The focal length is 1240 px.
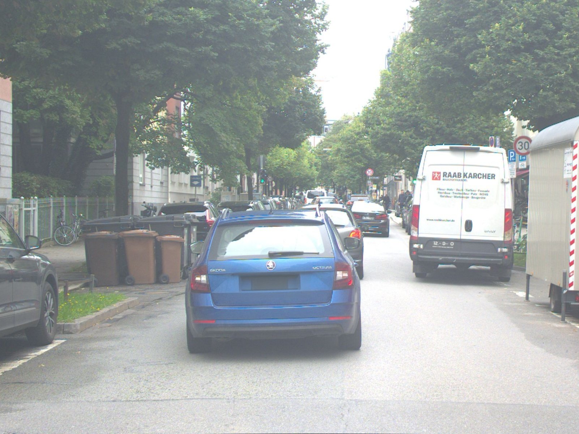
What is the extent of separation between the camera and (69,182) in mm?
42416

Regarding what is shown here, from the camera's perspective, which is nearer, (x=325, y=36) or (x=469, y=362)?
(x=469, y=362)

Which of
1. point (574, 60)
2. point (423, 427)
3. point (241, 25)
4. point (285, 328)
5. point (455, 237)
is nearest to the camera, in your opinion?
point (423, 427)

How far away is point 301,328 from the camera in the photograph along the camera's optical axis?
11.3m

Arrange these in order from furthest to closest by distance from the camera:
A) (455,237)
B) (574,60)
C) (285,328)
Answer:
(574,60), (455,237), (285,328)

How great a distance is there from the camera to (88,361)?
40.4 feet

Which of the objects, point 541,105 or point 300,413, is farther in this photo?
point 541,105

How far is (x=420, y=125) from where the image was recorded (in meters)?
65.0

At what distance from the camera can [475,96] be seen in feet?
101

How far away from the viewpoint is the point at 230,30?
2528 centimetres

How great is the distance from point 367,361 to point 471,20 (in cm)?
2199

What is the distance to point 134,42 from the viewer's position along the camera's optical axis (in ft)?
81.7

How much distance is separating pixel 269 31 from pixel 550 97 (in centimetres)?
664

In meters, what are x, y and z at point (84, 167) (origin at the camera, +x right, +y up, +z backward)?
(-7.69, 1.83, -46.66)

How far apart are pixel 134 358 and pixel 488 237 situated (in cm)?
1238

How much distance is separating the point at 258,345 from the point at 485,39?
1885 cm

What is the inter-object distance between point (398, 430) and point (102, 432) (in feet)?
6.49

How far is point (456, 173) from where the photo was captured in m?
23.7

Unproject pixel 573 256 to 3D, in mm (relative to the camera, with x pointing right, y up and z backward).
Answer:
(3853, -537, -16786)

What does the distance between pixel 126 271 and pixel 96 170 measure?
22585 mm

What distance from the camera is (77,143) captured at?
47.1 meters

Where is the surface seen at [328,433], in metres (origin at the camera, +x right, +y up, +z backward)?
(0.25, -1.41, -8.11)

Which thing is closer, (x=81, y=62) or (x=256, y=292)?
(x=256, y=292)
